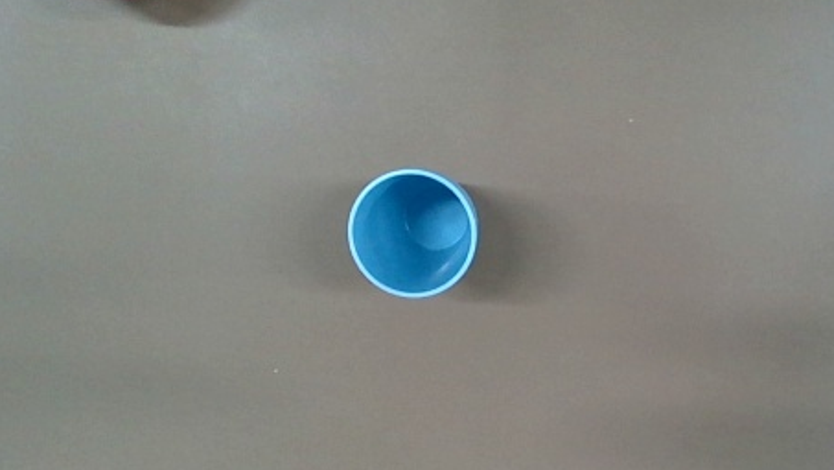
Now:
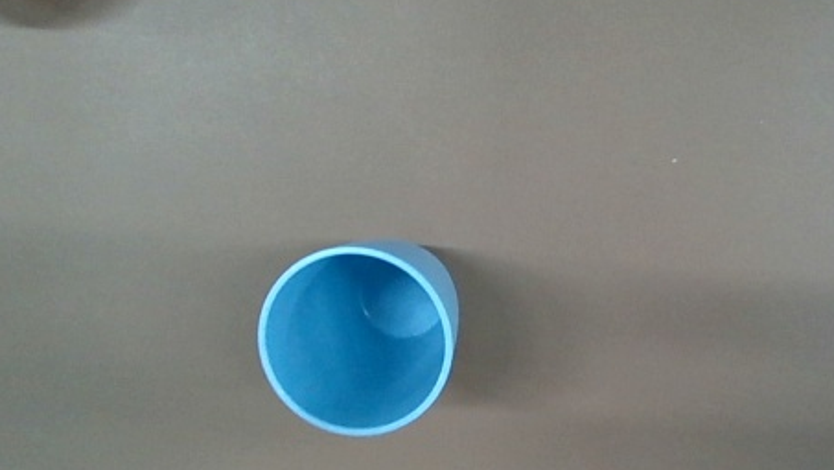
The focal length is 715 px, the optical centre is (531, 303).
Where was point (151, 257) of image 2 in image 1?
[253, 191]
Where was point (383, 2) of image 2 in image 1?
[423, 7]
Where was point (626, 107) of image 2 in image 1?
[596, 82]
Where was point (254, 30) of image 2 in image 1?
[331, 27]
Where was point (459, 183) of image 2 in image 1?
[476, 137]
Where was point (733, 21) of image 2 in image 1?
[671, 20]
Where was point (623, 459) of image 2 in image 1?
[596, 342]
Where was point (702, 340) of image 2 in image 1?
[653, 252]
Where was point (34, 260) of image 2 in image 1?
[168, 194]
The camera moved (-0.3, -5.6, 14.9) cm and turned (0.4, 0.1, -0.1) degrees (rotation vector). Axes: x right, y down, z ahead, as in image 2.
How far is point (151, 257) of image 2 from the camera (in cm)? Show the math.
Same point in image 1: (253, 191)
Lens distortion: small
Without the rotation = (253, 191) rotated by (-0.4, -0.1, 0.1) degrees = (252, 196)
Disparity in x = 252 − 151 = 101 px
Pixels from centre = 252 − 531 = -279 px
Depth = (focal length × move right − pixels from centre × move ahead) ÷ disparity = (715 × (-0.3) − (-279) × 14.9) ÷ 101 = (-214.5 − (-4157.1)) ÷ 101 = 3942.6 ÷ 101 = 39.0 cm
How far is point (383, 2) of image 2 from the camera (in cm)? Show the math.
Same point in image 1: (423, 7)
Lens distortion: small
Without the rotation = (423, 7) rotated by (-0.4, -0.1, 0.1) degrees = (423, 13)
Disparity in x = 423 − 383 = 40 px
Pixels from centre = 423 − 531 = -108 px
Depth = (focal length × move right − pixels from centre × move ahead) ÷ disparity = (715 × (-0.3) − (-108) × 14.9) ÷ 40 = (-214.5 − (-1609.2)) ÷ 40 = 1394.7 ÷ 40 = 34.9 cm
